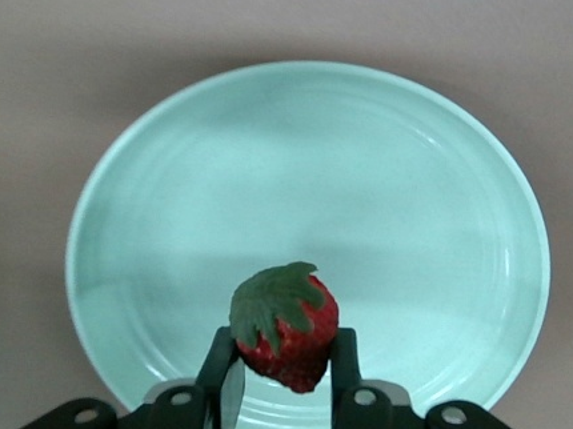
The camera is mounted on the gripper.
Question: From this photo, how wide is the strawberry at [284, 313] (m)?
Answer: 0.029

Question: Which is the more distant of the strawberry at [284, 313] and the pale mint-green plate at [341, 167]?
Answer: pale mint-green plate

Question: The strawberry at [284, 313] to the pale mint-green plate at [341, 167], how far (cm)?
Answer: 9.0

